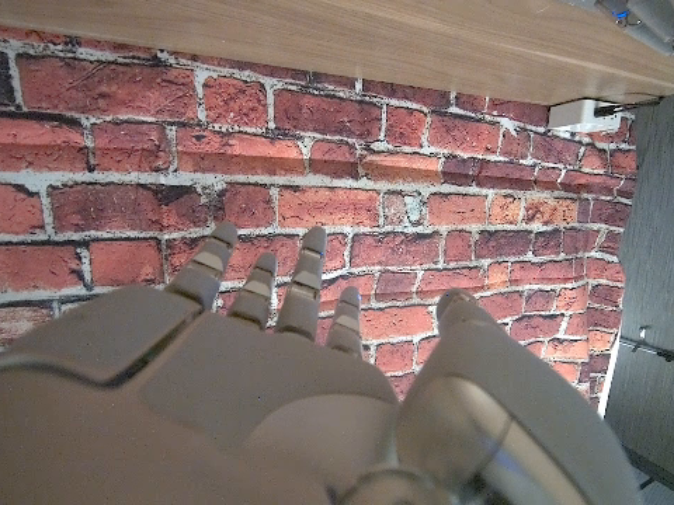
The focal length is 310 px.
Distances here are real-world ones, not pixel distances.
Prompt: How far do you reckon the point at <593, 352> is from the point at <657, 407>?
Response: 116.5 centimetres

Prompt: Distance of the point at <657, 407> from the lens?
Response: 154.8 centimetres

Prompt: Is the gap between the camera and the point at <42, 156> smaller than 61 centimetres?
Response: yes

